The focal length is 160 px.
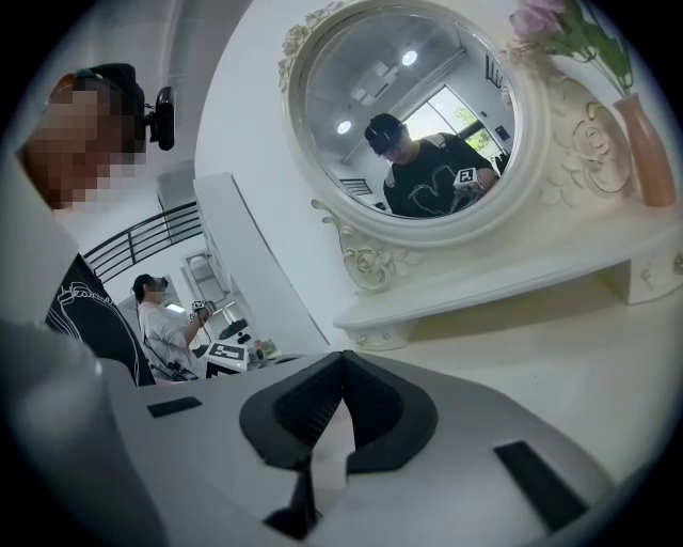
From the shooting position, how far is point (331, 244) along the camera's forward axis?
50.7 centimetres

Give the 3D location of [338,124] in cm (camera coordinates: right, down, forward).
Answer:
(-1.0, -36.9, 32.0)

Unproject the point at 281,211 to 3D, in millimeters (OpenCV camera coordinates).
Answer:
(-256, -255, 625)

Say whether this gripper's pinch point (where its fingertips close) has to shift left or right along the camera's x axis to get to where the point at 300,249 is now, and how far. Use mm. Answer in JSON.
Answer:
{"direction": "left", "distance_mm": 169}

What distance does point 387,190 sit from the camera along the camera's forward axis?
32.5cm

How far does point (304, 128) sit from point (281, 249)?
54.6 cm

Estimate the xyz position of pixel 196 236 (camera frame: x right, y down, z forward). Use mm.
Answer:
(-2565, -626, 2237)

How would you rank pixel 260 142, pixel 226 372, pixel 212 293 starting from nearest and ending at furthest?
pixel 226 372 < pixel 260 142 < pixel 212 293

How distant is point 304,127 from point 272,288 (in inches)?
28.68

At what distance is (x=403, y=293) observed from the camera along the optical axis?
1.126 ft

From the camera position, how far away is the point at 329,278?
60.1 centimetres

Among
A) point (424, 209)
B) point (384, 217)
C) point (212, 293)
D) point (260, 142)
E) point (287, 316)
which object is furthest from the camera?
point (212, 293)

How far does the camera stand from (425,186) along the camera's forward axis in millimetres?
271

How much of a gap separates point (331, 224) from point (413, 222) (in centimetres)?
24.0

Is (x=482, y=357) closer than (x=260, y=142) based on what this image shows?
Yes

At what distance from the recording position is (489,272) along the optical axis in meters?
0.203

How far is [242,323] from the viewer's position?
5.810ft

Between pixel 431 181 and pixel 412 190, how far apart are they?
0.140 ft

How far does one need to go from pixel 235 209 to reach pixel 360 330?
0.949 metres

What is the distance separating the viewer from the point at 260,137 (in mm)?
499

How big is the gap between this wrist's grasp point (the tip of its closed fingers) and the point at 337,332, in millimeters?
704

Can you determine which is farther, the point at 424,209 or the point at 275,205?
the point at 275,205

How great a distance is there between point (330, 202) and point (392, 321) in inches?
12.30

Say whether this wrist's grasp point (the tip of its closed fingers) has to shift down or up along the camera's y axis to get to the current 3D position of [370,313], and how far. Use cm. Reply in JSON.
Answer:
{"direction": "down", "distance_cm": 3.7}

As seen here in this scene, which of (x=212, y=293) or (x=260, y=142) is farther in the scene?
(x=212, y=293)

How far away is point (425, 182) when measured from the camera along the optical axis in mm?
268

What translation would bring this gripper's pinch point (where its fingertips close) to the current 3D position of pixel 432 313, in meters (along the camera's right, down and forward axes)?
(0.142, 0.009, 0.114)
